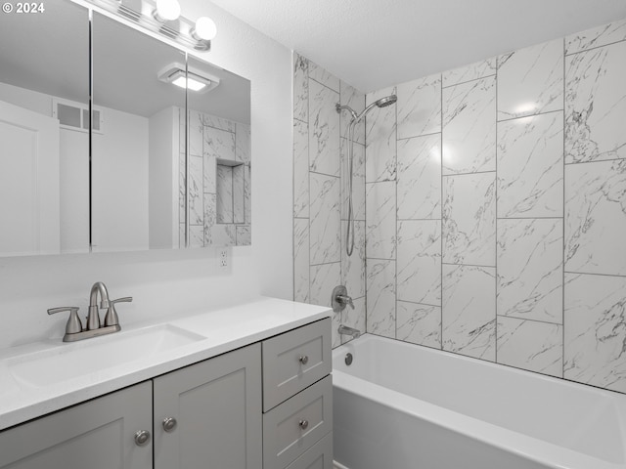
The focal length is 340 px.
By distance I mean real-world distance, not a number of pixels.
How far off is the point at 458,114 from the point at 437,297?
125 centimetres

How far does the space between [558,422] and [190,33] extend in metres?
2.67

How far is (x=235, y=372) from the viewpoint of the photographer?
3.59 ft

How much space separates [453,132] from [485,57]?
47cm

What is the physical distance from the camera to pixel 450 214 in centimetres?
229

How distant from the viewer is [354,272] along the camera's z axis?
2.57 metres

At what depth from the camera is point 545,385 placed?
1.90m

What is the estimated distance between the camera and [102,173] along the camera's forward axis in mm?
1191

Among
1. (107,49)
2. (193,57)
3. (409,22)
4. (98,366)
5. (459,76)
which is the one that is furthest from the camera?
(459,76)

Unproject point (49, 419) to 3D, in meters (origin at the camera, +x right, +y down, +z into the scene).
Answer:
(-0.56, 0.39, 0.72)

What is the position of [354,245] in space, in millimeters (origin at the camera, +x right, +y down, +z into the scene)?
(317, 86, 2568)

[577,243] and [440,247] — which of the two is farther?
[440,247]

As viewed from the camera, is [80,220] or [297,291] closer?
[80,220]

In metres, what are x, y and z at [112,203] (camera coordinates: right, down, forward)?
(-0.72, -0.11, 1.22)

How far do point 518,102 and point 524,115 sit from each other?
95 mm

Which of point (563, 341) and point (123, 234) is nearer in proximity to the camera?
point (123, 234)

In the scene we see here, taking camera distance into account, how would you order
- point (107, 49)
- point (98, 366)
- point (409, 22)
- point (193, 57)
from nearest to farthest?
point (98, 366) < point (107, 49) < point (193, 57) < point (409, 22)

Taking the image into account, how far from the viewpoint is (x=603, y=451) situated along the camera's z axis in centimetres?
161

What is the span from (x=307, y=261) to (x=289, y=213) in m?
0.34

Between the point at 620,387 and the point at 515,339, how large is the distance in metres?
0.50

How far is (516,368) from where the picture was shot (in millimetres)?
2043

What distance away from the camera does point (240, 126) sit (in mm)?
1661

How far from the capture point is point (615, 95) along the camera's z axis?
69.1 inches
